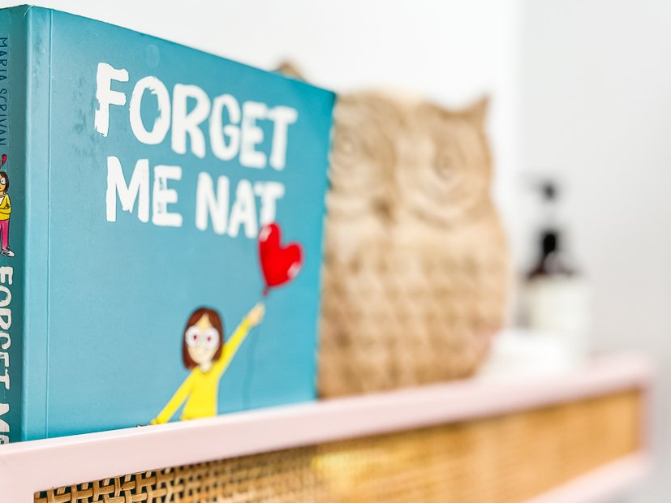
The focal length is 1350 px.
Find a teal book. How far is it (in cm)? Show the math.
Position in the image: (138, 230)
Opposite edges: (115, 26), (156, 423)
Apparent size = sqrt((156 - 115)^2 + (423 - 26)^2) = 399 px
True size ≈ 14.5 cm
Distance = focal length * true size / apparent size = 1350 * 14.5 / 399 = 49.1 cm
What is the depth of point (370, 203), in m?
0.633
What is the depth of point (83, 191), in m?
0.469
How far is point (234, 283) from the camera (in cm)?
53.5
